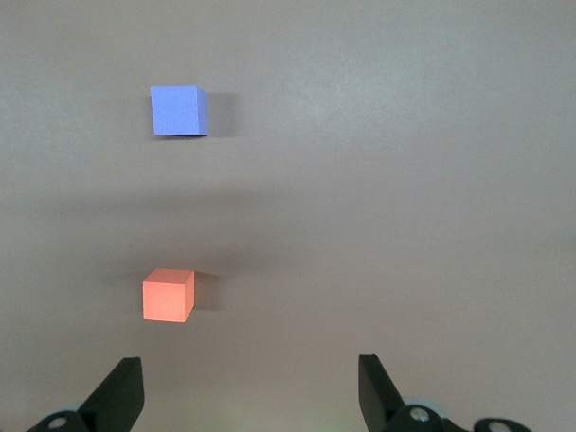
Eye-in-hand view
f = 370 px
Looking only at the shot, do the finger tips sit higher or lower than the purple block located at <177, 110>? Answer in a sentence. The finger tips are lower in the shot.
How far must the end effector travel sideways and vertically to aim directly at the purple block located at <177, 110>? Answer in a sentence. Correction is 110 mm left and 174 mm up.
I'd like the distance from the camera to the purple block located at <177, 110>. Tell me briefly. 466 mm from the camera.
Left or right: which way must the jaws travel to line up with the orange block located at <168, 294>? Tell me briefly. Easy: left.
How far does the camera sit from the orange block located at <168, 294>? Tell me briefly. 534 mm or so.
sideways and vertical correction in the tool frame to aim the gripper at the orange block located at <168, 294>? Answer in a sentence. It's 142 mm left and 78 mm down.
